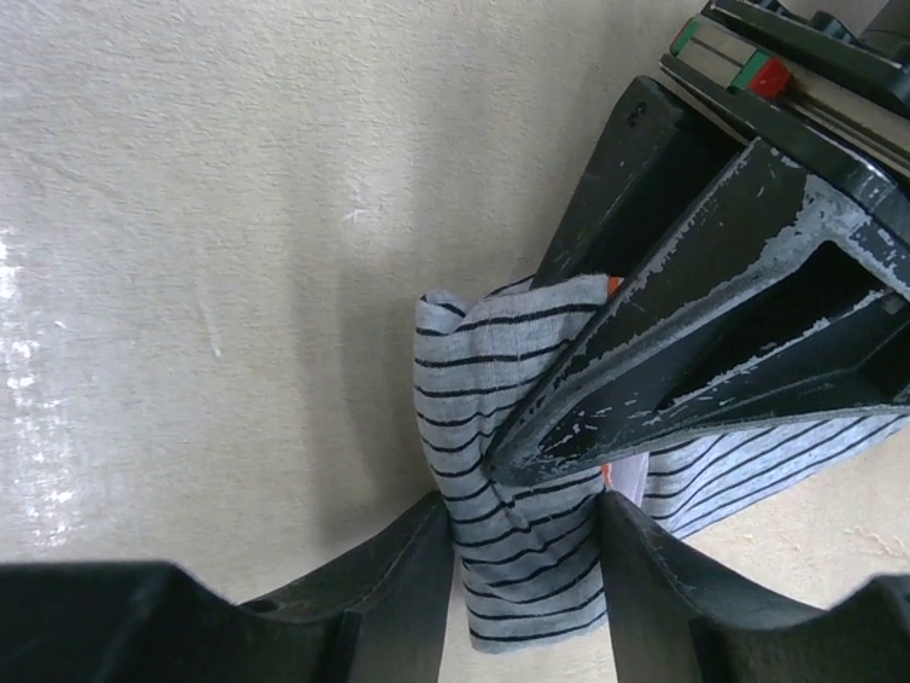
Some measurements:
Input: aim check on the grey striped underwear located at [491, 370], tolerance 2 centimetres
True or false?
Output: False.
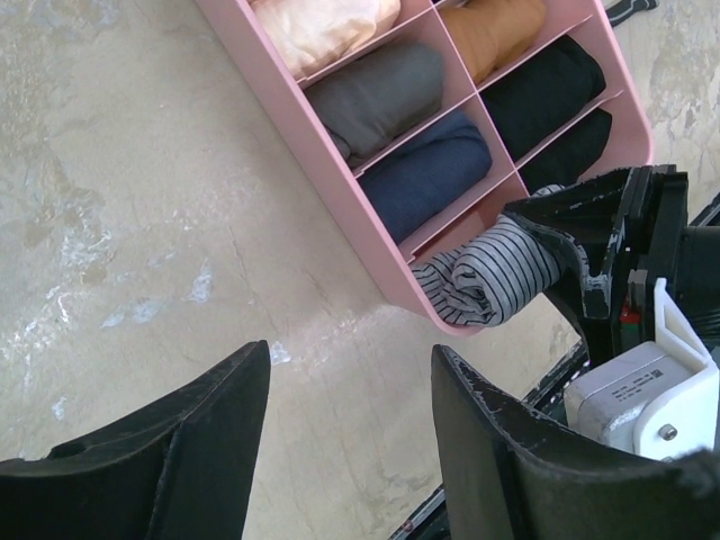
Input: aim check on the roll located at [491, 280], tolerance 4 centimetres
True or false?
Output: False.
